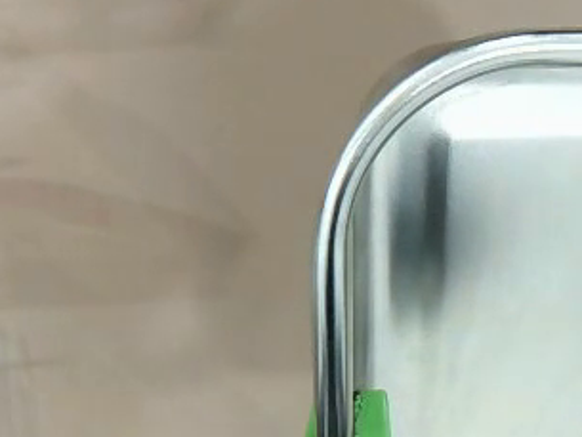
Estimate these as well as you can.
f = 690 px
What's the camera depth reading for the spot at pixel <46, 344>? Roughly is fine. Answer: 15 in
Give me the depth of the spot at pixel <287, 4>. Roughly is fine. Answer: 13 in
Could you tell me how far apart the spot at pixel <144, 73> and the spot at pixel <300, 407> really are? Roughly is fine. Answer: 8 in
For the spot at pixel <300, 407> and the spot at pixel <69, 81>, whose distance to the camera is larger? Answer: the spot at pixel <300, 407>
